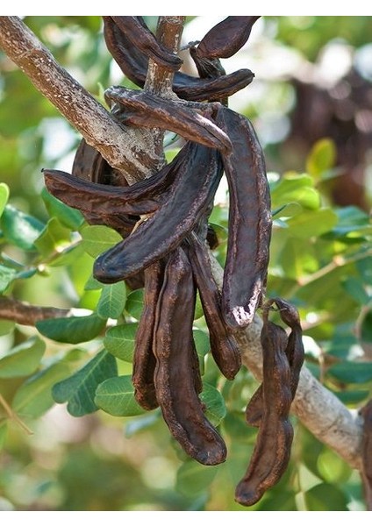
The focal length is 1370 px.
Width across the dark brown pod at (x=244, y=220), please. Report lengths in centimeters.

Roughly 2.6 centimeters.

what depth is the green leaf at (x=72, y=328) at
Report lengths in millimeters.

1070 millimeters from the camera.

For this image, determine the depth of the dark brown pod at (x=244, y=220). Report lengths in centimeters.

Approximately 87.1 centimeters.

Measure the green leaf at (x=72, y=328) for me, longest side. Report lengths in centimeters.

It comes to about 5.2 centimeters.

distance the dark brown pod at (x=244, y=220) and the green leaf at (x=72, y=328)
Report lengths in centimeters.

My estimate is 24.9 centimeters.

